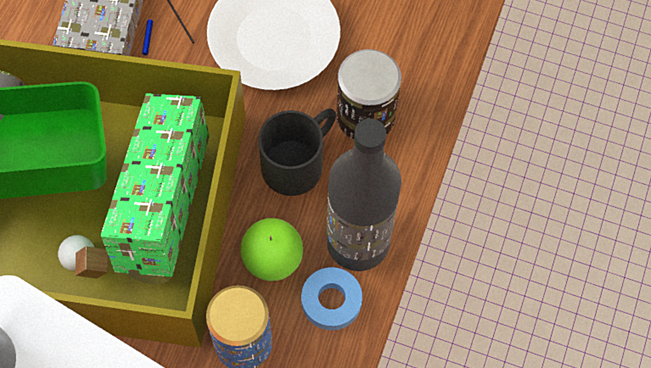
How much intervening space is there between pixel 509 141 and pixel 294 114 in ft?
3.06

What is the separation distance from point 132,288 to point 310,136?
10.97 inches

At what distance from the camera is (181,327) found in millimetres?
1218

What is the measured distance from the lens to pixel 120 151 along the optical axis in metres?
1.38

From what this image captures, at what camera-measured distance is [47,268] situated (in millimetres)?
1322

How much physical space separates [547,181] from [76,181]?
114.1 centimetres

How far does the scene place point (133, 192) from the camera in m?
1.21

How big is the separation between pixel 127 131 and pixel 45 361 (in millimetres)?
443

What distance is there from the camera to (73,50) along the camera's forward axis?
4.275ft

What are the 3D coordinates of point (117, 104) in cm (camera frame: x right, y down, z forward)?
(-26.2, -10.0, 140.7)

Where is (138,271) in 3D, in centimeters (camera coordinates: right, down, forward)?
(-20.3, 9.6, 121.9)

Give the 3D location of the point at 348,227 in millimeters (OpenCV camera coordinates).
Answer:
(25, 47, 1203)

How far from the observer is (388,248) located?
51.84 inches

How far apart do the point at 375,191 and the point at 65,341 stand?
1.112ft

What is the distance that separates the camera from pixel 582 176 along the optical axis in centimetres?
213.9

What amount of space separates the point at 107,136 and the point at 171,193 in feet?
0.74

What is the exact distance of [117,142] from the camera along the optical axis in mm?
1386

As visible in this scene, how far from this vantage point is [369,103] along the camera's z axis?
4.248 feet
